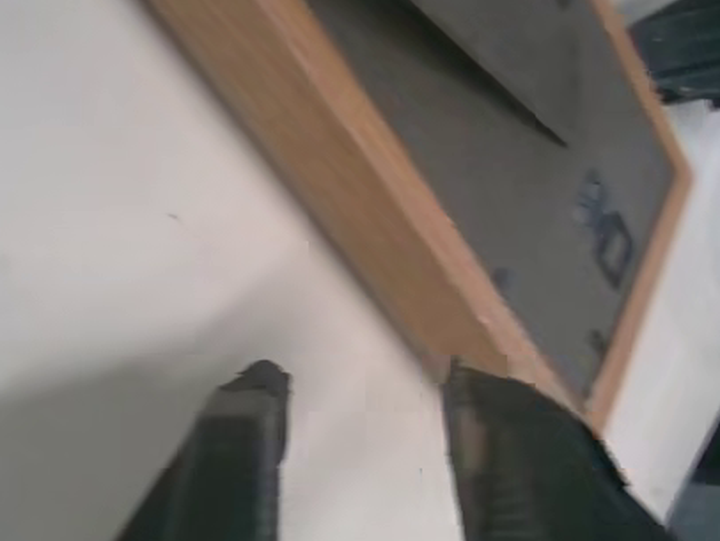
Estimate how far from the lens the spot at (612, 135) is. No need to be exact. About 222 mm
How far away does the spot at (500, 201) sit from the point where this was shot? No need to be exact. About 163 mm
is the spot at (2, 164) behind the spot at (419, 64) depth-wise
True or false? False
For the log: distance between the spot at (31, 101) and the spot at (2, 164)? No need to be exact. About 12 mm
Order the spot at (602, 382) and the spot at (31, 101) by distance to the camera: which is closest? The spot at (31, 101)
Camera-to-spot at (357, 123) range? No need to be exact. About 131 mm
How far is it from the spot at (612, 135) over to the spot at (602, 382)? No need to be exact. About 78 mm
